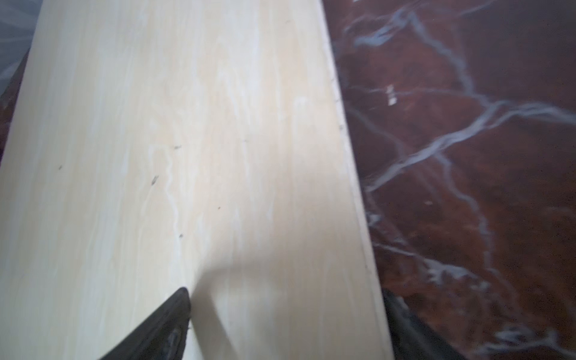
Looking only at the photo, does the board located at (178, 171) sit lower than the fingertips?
No.

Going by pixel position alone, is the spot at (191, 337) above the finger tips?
No.

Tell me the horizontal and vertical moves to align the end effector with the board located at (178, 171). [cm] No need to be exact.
Left 6 cm; up 4 cm.

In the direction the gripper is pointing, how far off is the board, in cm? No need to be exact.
~4 cm.

